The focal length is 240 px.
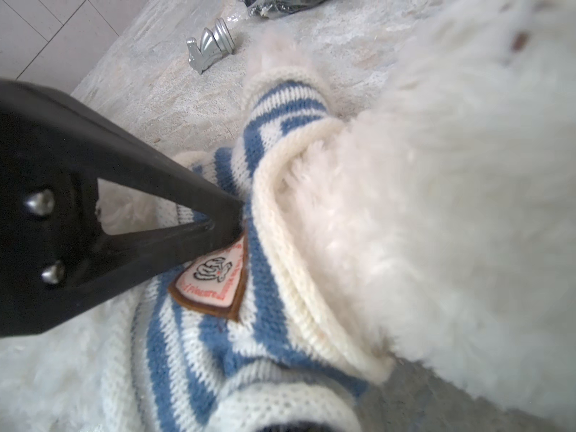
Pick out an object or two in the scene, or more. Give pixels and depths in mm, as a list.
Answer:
- silver chess knight (211, 45): 259 mm

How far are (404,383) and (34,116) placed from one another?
6.21 inches

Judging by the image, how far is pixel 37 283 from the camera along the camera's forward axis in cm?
6.5

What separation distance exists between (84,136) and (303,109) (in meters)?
0.076

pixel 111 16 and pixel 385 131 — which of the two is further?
pixel 111 16

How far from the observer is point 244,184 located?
104 millimetres

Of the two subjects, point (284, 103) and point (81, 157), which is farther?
point (284, 103)

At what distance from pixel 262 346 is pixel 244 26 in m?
0.324

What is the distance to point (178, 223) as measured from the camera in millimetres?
104

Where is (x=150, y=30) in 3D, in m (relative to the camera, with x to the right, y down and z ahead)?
(-0.213, -0.265, 0.383)

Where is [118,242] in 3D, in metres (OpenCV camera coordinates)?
(-0.065, 0.010, 0.090)

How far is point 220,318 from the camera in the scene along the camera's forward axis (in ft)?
0.230

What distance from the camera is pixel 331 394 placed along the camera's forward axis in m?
0.058

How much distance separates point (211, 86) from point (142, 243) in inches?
8.83

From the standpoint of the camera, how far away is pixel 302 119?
0.099 m

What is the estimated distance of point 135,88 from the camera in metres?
0.324

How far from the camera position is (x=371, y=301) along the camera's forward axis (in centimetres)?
6.2

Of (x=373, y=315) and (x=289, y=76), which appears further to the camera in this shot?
(x=289, y=76)
